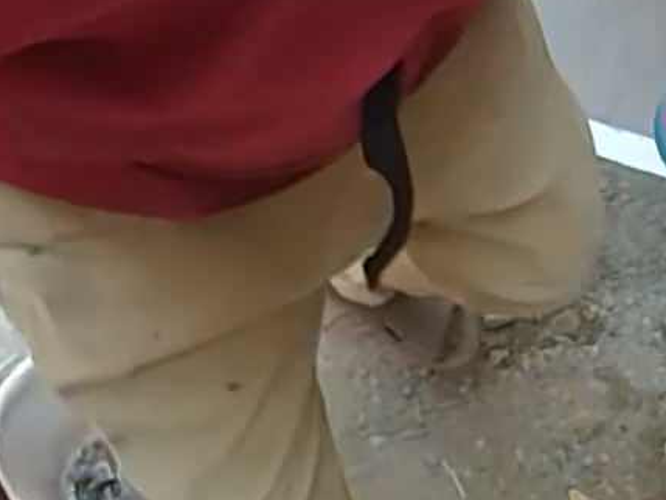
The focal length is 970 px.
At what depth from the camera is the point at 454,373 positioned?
50.93 inches

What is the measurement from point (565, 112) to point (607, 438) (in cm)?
63.3

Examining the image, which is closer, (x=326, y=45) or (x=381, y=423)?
(x=326, y=45)

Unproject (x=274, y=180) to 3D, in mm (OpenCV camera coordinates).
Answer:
(-29, -35, 516)

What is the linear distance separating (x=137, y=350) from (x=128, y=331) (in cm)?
1.2

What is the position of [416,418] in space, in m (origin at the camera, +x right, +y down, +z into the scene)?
(0.109, 0.220, 1.261)

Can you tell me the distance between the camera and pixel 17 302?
23.77 inches

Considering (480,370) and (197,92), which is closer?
(197,92)

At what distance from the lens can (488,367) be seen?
1304 mm

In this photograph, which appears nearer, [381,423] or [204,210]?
[204,210]

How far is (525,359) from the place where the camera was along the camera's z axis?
1304mm

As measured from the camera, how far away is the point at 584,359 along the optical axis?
1290 millimetres

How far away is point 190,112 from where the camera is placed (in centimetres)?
37.9

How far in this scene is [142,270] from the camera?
57.7 centimetres

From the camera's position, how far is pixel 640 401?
1.242 m

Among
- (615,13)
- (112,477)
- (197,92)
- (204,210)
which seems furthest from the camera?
(615,13)

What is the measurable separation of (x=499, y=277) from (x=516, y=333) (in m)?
0.573

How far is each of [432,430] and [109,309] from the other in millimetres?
734

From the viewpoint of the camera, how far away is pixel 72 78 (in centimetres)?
31.8

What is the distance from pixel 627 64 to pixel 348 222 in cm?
90.8

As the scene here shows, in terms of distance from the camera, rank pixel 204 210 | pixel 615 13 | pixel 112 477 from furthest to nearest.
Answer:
pixel 615 13 > pixel 112 477 > pixel 204 210

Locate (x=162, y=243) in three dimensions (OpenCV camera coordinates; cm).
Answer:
(-9.4, -0.3, 57.6)
